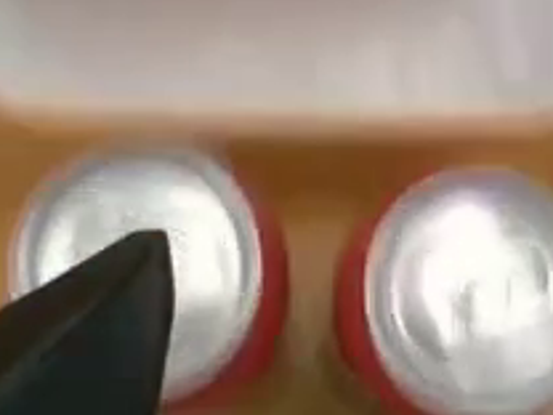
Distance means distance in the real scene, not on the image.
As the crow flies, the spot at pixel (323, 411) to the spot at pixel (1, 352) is 24 centimetres.
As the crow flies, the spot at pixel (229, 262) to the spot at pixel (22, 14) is 19 centimetres.
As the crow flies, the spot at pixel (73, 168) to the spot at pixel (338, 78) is 15 centimetres.
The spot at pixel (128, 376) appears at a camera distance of 9 centimetres.
